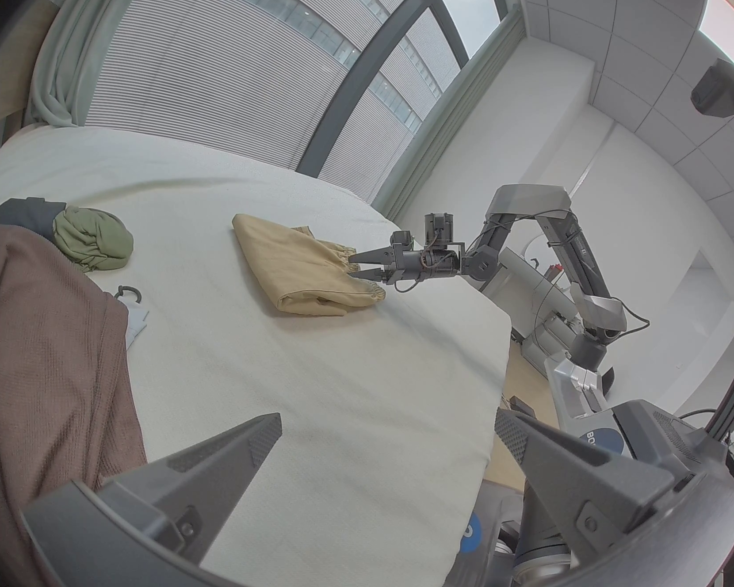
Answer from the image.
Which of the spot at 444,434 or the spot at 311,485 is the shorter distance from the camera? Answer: The closer one is the spot at 311,485.
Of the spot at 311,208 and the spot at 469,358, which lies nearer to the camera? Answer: The spot at 469,358 is closest.
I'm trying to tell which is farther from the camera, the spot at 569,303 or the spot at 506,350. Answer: The spot at 569,303 is further away.
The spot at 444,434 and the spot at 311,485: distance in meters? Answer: Around 0.197 m.
